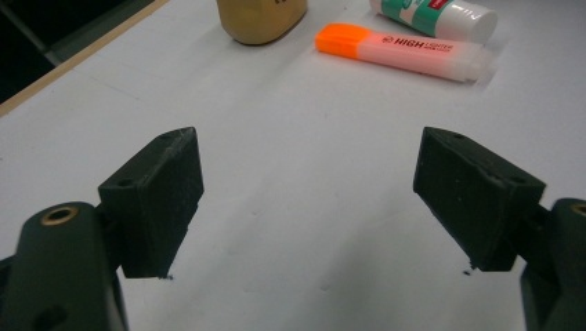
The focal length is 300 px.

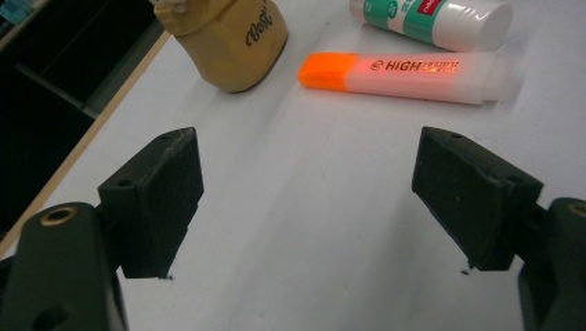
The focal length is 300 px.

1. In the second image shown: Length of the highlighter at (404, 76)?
11.7 centimetres.
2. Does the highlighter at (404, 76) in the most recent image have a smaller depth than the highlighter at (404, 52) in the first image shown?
Yes.
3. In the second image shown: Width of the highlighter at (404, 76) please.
2.4 centimetres.
